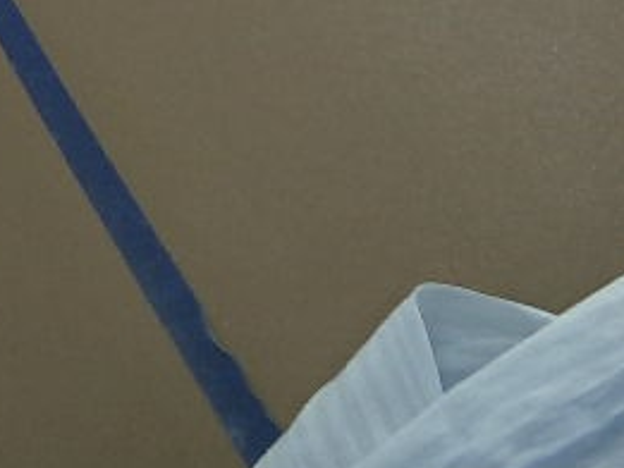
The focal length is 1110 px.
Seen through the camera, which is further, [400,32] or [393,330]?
[400,32]

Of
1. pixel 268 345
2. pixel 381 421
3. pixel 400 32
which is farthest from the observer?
pixel 400 32

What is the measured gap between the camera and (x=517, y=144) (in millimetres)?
244

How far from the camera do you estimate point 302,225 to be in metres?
0.256

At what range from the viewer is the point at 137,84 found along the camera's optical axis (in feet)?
0.957

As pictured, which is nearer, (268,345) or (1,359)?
(268,345)

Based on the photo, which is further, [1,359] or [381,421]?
[1,359]

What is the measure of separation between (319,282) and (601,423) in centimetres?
6.8

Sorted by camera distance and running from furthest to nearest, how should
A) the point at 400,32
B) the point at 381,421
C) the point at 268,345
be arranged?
the point at 400,32
the point at 268,345
the point at 381,421

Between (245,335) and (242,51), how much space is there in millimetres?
78

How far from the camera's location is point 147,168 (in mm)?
279

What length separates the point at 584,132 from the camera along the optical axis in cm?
24.0

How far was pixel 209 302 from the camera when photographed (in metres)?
0.256

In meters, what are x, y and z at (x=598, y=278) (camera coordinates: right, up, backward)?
(0.058, -0.009, -0.225)

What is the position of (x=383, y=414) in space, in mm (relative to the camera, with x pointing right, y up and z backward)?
(14, -35, -224)

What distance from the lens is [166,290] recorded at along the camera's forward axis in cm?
26.1

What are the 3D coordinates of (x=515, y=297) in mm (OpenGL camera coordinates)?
(42, -13, -229)

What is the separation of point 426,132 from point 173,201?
0.065m

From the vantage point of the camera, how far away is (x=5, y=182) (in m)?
0.293

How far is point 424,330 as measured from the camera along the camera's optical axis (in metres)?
0.229

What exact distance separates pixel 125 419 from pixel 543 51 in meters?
0.126

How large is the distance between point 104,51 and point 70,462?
0.112 m
